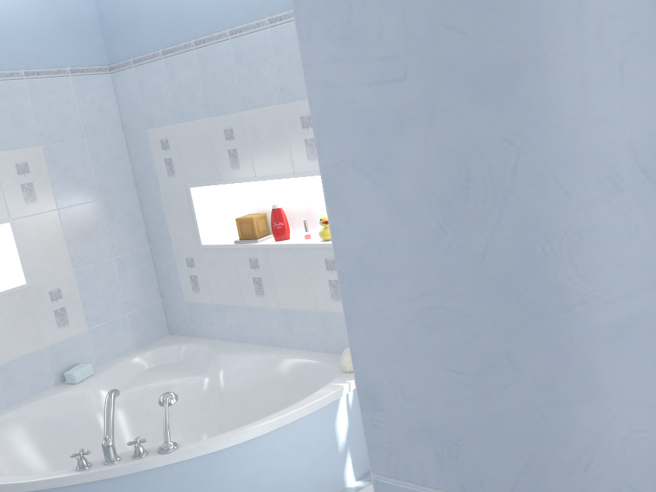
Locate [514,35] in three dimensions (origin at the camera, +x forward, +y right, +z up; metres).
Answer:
(0.33, 0.09, 0.11)

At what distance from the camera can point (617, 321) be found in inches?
13.1

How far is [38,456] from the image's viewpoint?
3.19 metres

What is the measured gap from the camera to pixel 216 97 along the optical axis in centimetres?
325

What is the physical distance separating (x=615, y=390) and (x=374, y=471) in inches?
7.5

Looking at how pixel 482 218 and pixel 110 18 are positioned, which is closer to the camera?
pixel 482 218

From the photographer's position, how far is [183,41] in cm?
329

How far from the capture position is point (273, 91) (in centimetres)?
302

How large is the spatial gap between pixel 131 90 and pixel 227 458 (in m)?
2.12

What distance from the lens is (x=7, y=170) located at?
3255 millimetres

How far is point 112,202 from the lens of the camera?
146 inches

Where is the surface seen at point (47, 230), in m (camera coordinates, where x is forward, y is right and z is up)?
(3.41, -1.45, 0.08)

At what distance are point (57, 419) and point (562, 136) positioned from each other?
3.40 m

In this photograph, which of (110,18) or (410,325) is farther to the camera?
(110,18)

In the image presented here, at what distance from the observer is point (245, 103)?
124 inches

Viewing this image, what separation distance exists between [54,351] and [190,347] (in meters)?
0.71

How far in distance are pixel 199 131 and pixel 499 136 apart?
10.4ft

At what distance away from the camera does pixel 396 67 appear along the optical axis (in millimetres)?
374

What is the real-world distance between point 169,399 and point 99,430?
34.4 inches

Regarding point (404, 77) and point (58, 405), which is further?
point (58, 405)

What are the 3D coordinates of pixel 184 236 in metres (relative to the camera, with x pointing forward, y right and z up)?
(3.68, -0.80, 0.05)

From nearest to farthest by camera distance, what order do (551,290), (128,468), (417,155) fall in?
(551,290), (417,155), (128,468)

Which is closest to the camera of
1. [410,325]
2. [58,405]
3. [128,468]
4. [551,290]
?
[551,290]
